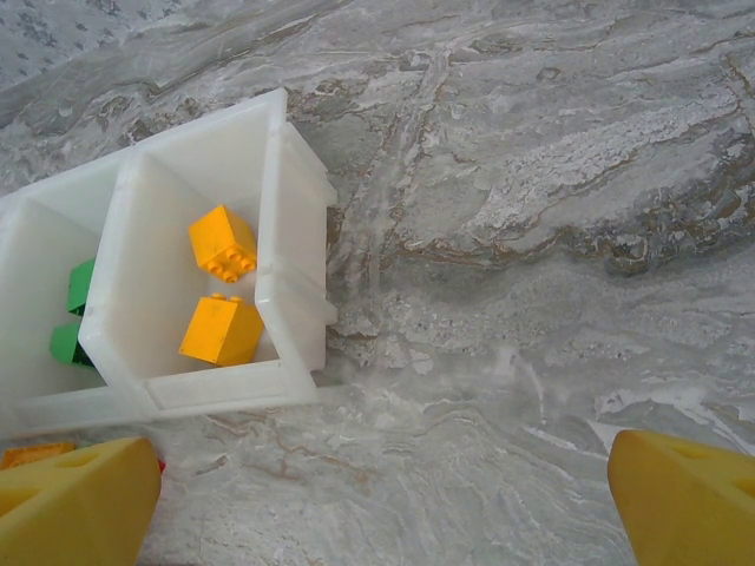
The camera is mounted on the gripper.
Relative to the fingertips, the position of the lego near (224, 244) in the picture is higher.
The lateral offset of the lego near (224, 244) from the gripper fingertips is 4 inches left.
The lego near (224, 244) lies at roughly 12 inches from the camera.
